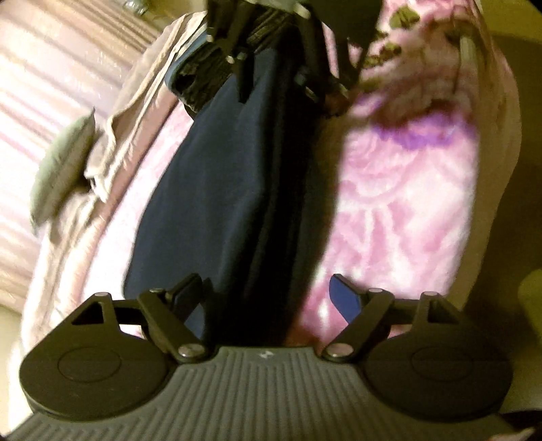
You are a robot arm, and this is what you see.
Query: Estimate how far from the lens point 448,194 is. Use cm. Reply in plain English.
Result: From the viewpoint of this photo, point 448,194 is 12.8 centimetres away.
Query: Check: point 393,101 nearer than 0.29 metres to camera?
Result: yes
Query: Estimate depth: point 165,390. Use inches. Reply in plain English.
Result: The camera sees point 165,390 at a depth of 1.7 inches.
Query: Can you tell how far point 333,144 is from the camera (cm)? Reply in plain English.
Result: The camera is separated from point 333,144 by 20.9 centimetres.
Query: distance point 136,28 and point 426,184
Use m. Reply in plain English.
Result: Point 136,28 and point 426,184 are 2.129 metres apart.
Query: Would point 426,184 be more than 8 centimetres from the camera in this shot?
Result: yes
